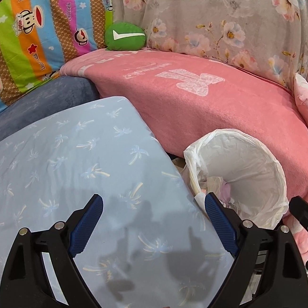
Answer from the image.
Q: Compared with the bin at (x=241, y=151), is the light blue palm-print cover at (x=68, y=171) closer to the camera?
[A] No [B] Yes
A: [B]
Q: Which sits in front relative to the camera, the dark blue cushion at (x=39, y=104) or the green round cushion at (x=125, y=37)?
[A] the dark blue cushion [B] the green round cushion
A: [A]
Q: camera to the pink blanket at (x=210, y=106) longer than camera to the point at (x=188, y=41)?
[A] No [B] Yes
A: [A]
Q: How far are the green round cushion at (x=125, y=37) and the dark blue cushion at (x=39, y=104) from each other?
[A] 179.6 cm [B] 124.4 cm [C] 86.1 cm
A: [C]
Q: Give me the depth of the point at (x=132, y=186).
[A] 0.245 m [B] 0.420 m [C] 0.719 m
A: [A]
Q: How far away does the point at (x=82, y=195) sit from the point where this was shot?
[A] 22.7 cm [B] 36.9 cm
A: [A]
